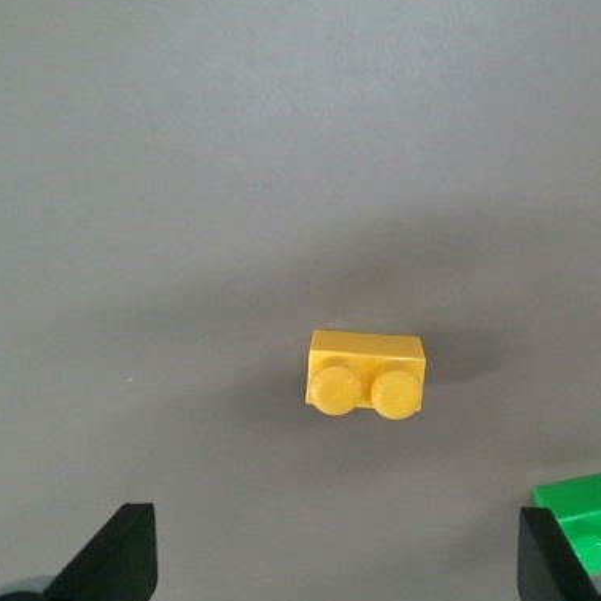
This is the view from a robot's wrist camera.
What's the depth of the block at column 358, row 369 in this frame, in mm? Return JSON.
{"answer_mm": 324}

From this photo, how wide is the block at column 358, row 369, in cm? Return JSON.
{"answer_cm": 6}

